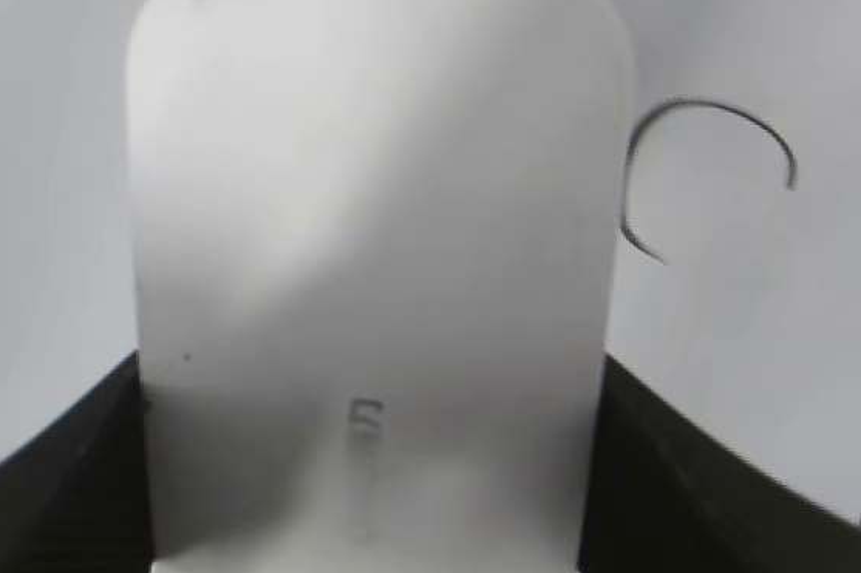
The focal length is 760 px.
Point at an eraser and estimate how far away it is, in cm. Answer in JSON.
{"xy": [368, 206], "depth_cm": 9.2}
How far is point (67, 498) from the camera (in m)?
0.08
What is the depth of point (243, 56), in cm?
8.9
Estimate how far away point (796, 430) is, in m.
0.27
